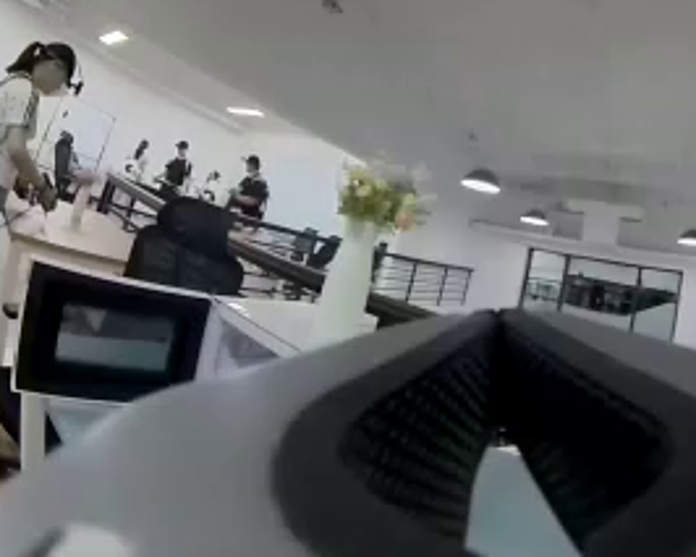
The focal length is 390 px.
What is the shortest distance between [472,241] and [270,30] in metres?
5.54

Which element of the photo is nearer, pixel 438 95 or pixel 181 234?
pixel 181 234

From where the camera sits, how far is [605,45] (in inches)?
100.90

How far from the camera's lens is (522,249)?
6.95 metres

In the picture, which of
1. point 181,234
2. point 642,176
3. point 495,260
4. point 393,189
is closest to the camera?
point 393,189

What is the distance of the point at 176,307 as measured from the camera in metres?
0.83

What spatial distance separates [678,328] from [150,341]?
23.503 ft

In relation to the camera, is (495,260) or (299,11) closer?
(299,11)

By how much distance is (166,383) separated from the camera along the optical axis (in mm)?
858

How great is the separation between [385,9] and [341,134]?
1.67 metres

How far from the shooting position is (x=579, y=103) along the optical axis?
3544mm

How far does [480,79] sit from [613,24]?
182.3 cm

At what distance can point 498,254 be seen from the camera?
7282 millimetres

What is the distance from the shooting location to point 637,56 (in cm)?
248.2

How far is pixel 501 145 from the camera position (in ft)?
17.07

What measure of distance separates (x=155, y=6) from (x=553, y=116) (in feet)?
14.44

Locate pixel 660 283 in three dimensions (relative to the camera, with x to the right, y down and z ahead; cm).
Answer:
(498.6, 46.8, 539.9)

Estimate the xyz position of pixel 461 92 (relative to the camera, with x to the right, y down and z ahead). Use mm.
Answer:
(1336, -2259, 4393)

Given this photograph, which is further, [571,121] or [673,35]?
[571,121]

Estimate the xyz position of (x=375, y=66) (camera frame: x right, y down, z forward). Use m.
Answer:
(0.214, -2.456, 4.279)

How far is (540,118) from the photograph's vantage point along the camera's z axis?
4203 mm

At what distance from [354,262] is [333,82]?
4046mm

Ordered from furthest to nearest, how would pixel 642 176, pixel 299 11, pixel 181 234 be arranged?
pixel 642 176, pixel 299 11, pixel 181 234
